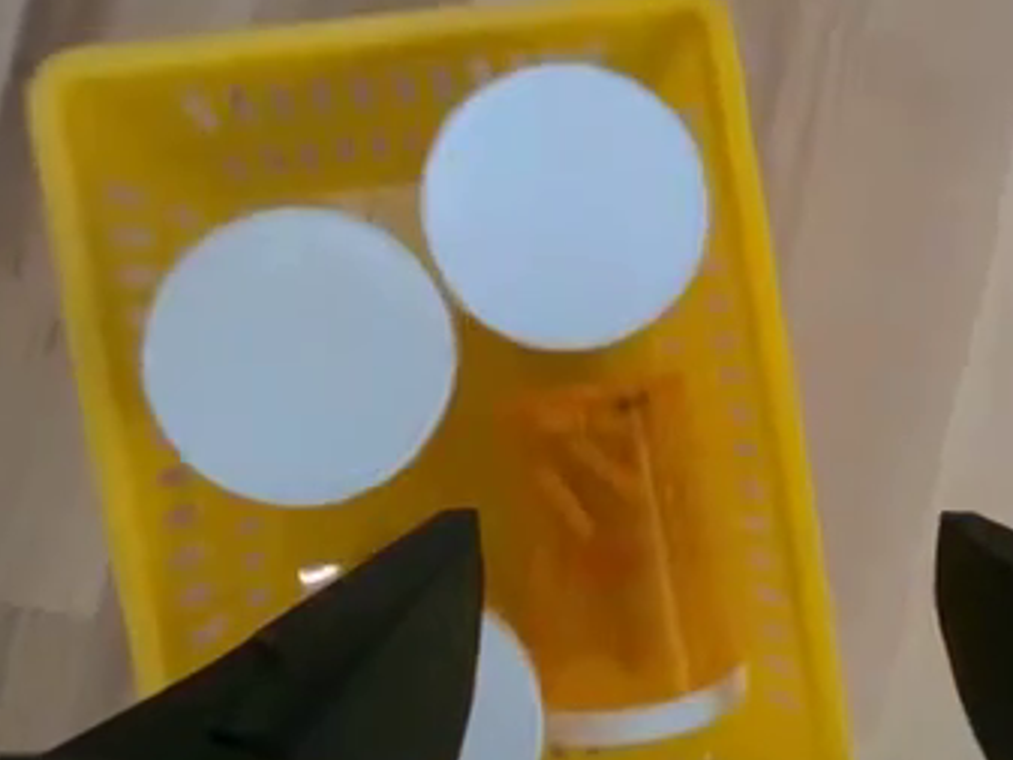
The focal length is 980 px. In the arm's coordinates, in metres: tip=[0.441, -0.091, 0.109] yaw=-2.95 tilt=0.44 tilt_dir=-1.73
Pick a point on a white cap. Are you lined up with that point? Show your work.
White cap: at (563, 184)
Where the gripper would land: (623, 500)
Gap right in the picture: about -0.015 m
Gap up in the picture: about 0.051 m
Picture right, in the arm's axes = (cos(yaw), sin(yaw)) = (cos(-2.95), sin(-2.95)) = (-0.982, -0.190)
Picture up, in the arm's axes = (-sin(yaw), cos(yaw)) = (0.190, -0.982)
Move = gap right * picture right + gap up * picture up = -0.015 * (-0.982, -0.190) + 0.051 * (0.190, -0.982) = (0.024, -0.047) m
Goal = tip + move = (0.441, -0.091) + (0.024, -0.047) = (0.465, -0.138) m
Length of the move = sqrt(0.024^2 + (-0.047)^2) = 0.053 m
Lined up (within 0.02 m)? 0.053 >= 0.02, so no
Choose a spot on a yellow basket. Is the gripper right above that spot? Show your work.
Yellow basket: at (202, 127)
Where the gripper would land: (623, 500)
Gap right in the picture: about -0.073 m
Gap up in the picture: about 0.063 m
Picture right, in the arm's axes = (cos(yaw), sin(yaw)) = (cos(-2.95), sin(-2.95)) = (-0.982, -0.190)
Picture up, in the arm's axes = (-sin(yaw), cos(yaw)) = (0.190, -0.982)
Move = gap right * picture right + gap up * picture up = -0.073 * (-0.982, -0.190) + 0.063 * (0.190, -0.982) = (0.084, -0.048) m
Goal = tip + move = (0.441, -0.091) + (0.084, -0.048) = (0.525, -0.139) m
Length of the move = sqrt(0.084^2 + (-0.048)^2) = 0.097 m
Lined up (within 0.02 m)? 0.097 >= 0.02, so no
